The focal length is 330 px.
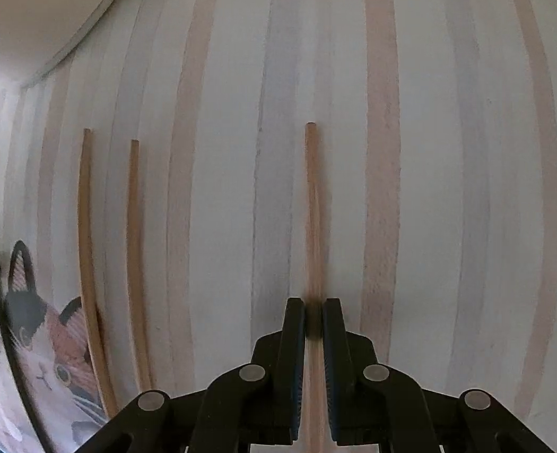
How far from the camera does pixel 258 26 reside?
0.14m

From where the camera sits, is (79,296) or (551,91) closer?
(551,91)

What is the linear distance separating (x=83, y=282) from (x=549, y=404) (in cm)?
29.0

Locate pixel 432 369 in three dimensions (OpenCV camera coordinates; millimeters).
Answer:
(74, 71, 134)

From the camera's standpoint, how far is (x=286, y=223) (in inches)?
5.65

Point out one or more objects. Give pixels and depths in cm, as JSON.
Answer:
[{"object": "wooden chopstick", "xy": [313, 204], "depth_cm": 13.9}]

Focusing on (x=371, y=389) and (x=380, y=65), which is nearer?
(x=371, y=389)

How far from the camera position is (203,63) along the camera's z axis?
0.491 ft

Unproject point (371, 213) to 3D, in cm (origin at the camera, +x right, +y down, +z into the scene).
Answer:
(4.1, -0.6, 13.8)

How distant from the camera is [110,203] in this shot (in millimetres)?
162

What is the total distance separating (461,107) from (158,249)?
0.540 feet

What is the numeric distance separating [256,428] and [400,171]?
0.12 m

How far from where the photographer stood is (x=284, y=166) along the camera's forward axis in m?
0.14

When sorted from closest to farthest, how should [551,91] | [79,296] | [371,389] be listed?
[371,389]
[551,91]
[79,296]

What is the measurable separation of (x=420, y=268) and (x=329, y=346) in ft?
0.23

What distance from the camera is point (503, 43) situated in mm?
121

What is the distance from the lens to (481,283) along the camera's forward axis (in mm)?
129

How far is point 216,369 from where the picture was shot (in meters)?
0.15
